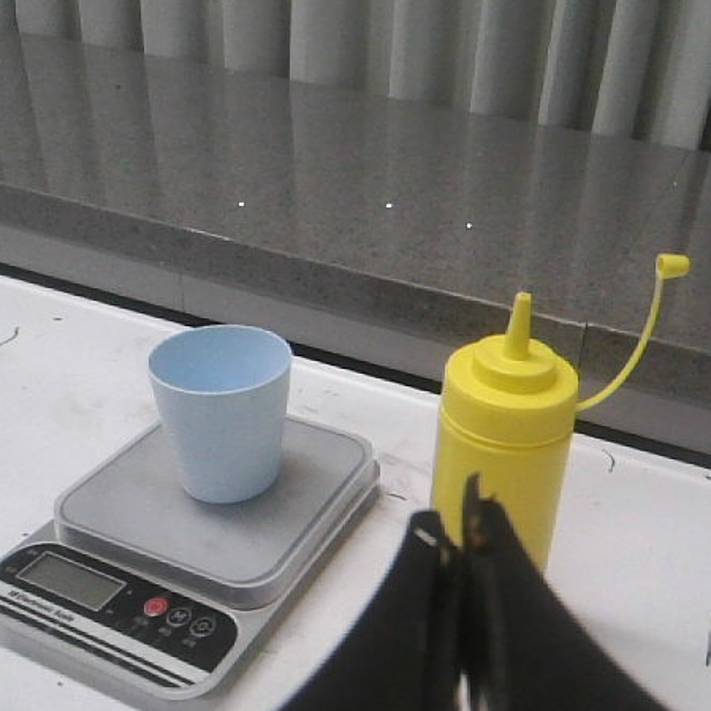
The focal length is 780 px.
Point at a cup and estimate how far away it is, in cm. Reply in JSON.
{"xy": [219, 376], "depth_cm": 45.1}
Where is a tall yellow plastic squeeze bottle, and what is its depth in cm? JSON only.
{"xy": [507, 404], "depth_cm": 34.3}
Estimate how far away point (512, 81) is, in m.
1.140
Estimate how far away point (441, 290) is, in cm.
59.3
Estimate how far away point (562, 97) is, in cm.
111.3
